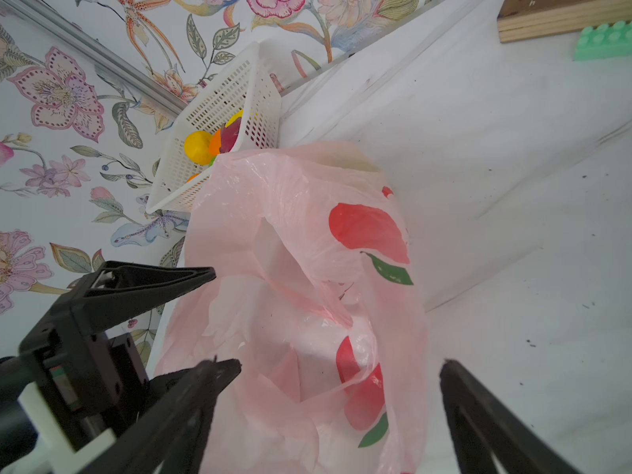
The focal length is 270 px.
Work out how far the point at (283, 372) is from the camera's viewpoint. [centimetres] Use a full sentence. Looking through the camera, the point at (283, 372) is about 32.8 cm away.
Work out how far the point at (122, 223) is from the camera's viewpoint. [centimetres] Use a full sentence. Looking through the camera, the point at (122, 223) is about 65.0 cm away.
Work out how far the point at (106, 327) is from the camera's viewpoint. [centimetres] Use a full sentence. Looking through the camera, the point at (106, 327) is about 16.2 cm away.
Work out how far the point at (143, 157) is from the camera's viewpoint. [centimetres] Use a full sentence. Looking through the camera, the point at (143, 157) is about 68.5 cm away.
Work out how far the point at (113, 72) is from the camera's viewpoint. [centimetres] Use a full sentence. Looking through the camera, the point at (113, 72) is about 63.6 cm away.
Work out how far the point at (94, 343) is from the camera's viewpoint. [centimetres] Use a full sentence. Looking through the camera, the point at (94, 343) is about 16.3 cm away.
